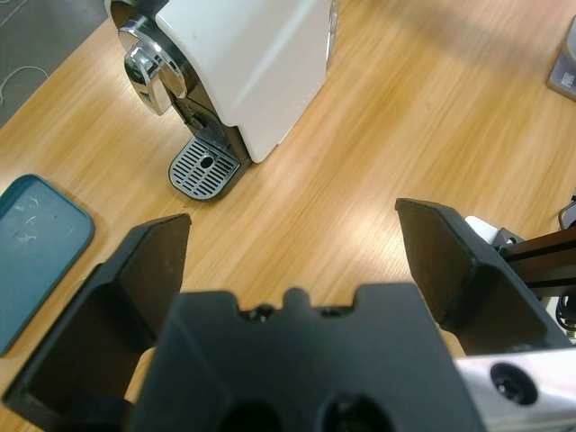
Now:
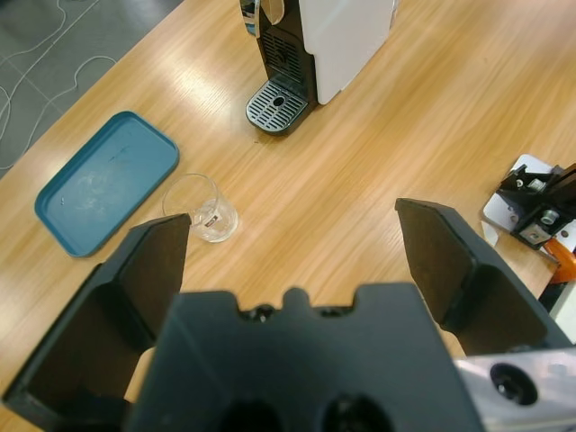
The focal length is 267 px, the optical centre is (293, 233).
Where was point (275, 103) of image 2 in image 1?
[203, 164]
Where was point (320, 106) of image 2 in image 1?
[256, 165]
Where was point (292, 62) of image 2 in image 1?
[214, 128]
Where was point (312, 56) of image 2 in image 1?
[234, 127]
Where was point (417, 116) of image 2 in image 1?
[359, 173]
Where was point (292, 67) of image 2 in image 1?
[215, 131]
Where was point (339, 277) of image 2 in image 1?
hidden
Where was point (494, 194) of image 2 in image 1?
hidden
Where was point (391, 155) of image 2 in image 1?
[334, 219]
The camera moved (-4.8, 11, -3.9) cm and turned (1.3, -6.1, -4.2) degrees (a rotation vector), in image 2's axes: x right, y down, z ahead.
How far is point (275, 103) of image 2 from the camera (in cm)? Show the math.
Match in image 1: (203, 164)
Lens distortion: small
Corrected for the turn = (203, 164) rotated by (-1.3, 6.1, 4.2) degrees = (239, 167)
Shift in y = 167 − 103 = 64 px
Pixels from centre = 167 − 233 = -66 px
Depth = (focal length × move down − pixels from centre × move ahead) ÷ shift = (267 × 11 − (-66) × (-3.9)) ÷ 64 = (2937 − 257.4) ÷ 64 = 2679.6 ÷ 64 = 41.9 cm
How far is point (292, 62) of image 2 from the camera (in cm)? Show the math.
Match in image 1: (214, 128)
Lens distortion: small
Corrected for the turn = (214, 128) rotated by (-1.3, 6.1, 4.2) degrees = (252, 133)
Shift in y = 133 − 62 = 71 px
Pixels from centre = 133 − 233 = -100 px
Depth = (focal length × move down − pixels from centre × move ahead) ÷ shift = (267 × 11 − (-100) × (-3.9)) ÷ 71 = (2937 − 390) ÷ 71 = 2547 ÷ 71 = 35.9 cm
